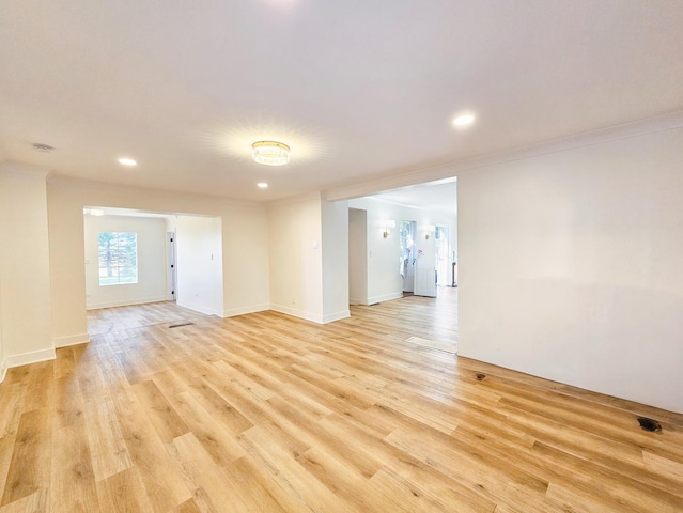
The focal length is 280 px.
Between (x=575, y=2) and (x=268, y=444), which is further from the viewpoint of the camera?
(x=268, y=444)

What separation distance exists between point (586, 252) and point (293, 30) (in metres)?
3.19

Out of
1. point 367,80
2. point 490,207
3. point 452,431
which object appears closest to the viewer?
point 367,80

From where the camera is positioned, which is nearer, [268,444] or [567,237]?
[268,444]

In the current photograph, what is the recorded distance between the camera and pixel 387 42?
4.72 ft

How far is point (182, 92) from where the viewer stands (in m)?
1.87

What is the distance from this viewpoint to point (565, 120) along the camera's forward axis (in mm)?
2355

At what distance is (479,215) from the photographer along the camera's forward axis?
3427 mm

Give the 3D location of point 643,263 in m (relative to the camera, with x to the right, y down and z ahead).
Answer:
(2.70, 0.06, 2.47)

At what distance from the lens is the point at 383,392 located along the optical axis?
2699 millimetres

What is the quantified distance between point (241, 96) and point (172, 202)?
399cm

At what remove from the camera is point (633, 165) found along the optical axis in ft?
8.18

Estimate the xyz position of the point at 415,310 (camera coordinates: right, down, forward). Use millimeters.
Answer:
(1662, 1220, 6243)

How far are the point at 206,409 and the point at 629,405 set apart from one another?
3.75 meters

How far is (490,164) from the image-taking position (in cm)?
328

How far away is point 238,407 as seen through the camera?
2466 millimetres

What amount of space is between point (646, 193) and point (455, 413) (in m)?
2.55

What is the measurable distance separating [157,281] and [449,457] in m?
8.57

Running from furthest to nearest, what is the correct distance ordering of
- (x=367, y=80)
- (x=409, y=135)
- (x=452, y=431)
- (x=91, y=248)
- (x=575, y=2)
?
(x=91, y=248)
(x=409, y=135)
(x=452, y=431)
(x=367, y=80)
(x=575, y=2)

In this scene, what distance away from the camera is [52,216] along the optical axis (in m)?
4.01

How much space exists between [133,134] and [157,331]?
358cm

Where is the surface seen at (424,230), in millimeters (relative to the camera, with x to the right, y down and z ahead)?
(2573, -812, 8547)

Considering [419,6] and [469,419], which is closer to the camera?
[419,6]
